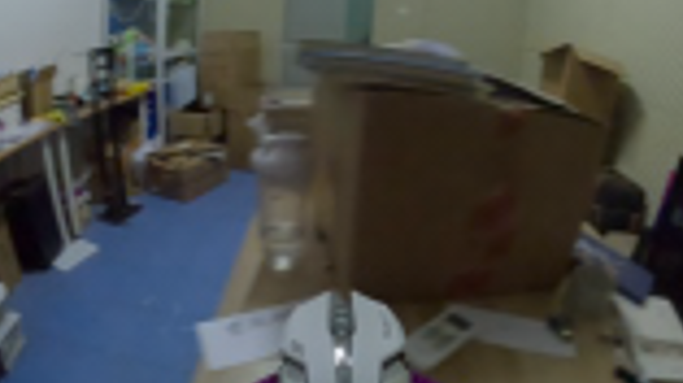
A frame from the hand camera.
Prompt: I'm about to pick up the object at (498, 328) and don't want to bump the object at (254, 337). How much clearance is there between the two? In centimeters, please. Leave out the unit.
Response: 24.5

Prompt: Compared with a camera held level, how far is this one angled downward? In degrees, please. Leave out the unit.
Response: 22

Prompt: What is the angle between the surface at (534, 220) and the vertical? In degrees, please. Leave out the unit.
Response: 0

